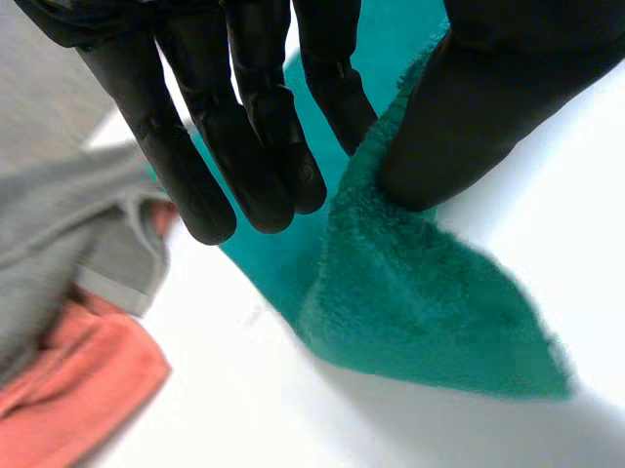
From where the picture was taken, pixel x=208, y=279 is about 304 millimeters away.
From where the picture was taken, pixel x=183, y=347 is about 282 millimeters away.
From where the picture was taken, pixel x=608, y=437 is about 169 millimeters away.
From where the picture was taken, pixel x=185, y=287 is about 311 millimeters away.
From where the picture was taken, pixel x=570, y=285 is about 195 millimeters away.
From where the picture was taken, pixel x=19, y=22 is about 548 millimeters away.
